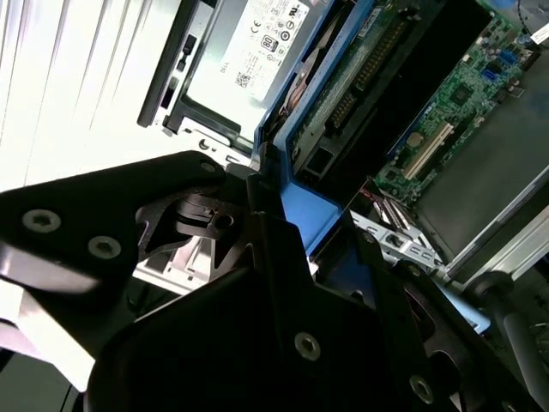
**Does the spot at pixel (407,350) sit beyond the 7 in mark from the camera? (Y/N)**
N

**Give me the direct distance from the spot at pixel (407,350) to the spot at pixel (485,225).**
12.3 in

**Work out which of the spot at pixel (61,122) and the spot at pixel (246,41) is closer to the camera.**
the spot at pixel (246,41)

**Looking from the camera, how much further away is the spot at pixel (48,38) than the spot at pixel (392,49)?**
11.3 in

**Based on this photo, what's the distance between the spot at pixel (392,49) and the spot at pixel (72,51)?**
17.0 in

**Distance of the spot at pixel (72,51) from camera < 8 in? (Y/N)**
N

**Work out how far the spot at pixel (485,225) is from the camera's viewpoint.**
13.1 in

